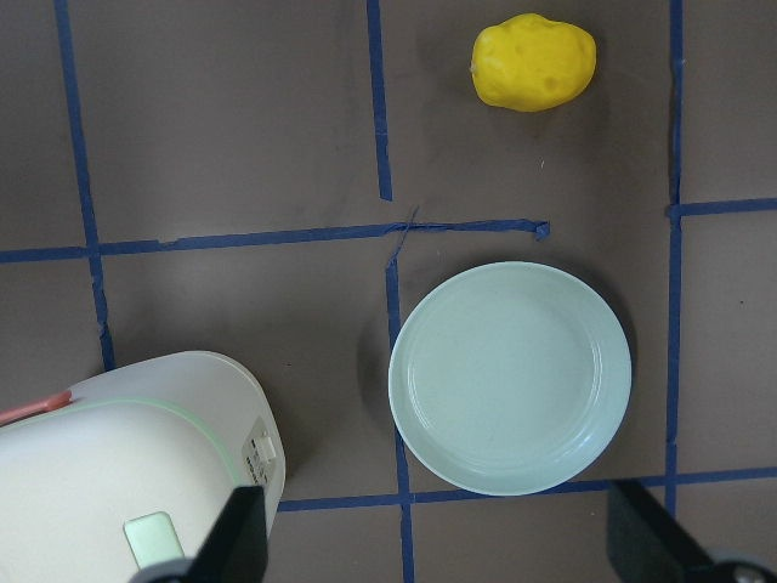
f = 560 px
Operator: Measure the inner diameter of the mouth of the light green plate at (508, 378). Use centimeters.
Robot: 18.9 cm
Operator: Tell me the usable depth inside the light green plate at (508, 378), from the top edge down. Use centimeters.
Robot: 1.6 cm
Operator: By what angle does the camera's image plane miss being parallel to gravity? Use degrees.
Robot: 80°
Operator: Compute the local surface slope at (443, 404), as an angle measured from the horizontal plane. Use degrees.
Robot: 7°
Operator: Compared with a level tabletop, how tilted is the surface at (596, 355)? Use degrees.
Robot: 17°
